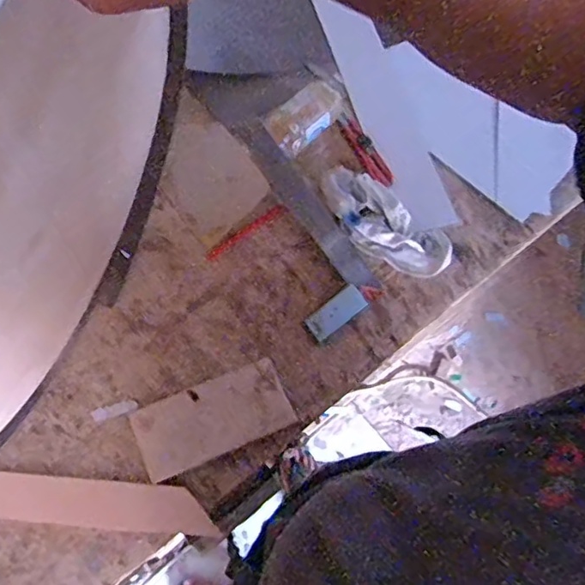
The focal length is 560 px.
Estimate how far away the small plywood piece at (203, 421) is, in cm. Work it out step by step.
Edge pixels: (138, 449), (283, 389)
Actual size ≈ 19.5 cm
Size in pixels = √((283 − 138)² + (449 − 389)²) = 157 px
Depth = focal length × actual size / size in pixels = 560 × 19.5 / 157 = 69.6 cm
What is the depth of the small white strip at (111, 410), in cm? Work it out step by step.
Edge pixels: (91, 417), (137, 402)
Actual size ≈ 5.9 cm
Size in pixels = √((137 − 91)² + (417 − 402)²) = 48 px
Depth = focal length × actual size / size in pixels = 560 × 5.9 / 48 = 68.8 cm
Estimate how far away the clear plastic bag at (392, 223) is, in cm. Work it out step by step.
Edge pixels: (322, 176), (442, 272)
Actual size ≈ 21.2 cm
Size in pixels = √((442 − 322)² + (272 − 176)²) = 154 px
Depth = focal length × actual size / size in pixels = 560 × 21.2 / 154 = 77.1 cm
